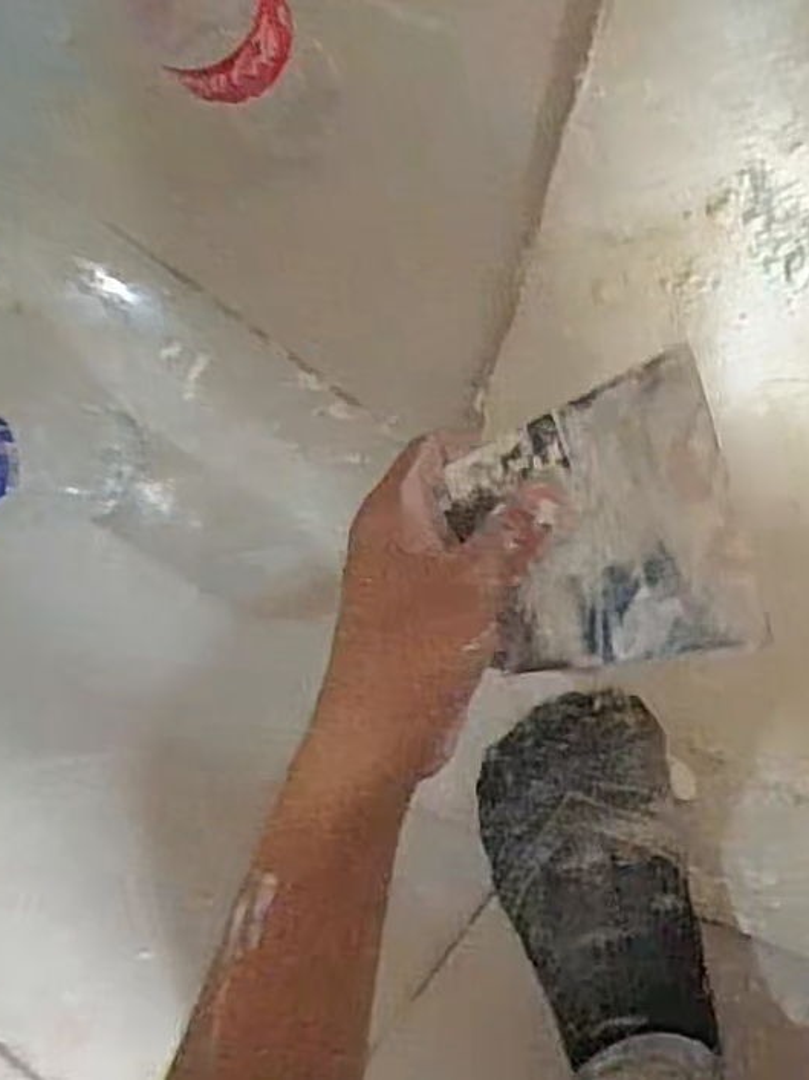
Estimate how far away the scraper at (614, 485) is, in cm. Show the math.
Edge pixels: (665, 350), (750, 646)
True span ≈ 11.2 cm
Span in the image = √((750 − 665)² + (646 − 350)²) = 308 px
Focal length ≈ 1020 px
Distance from the camera = focal length × true span ÷ span in the image = 1020 × 11.2 ÷ 308 = 37.1 cm
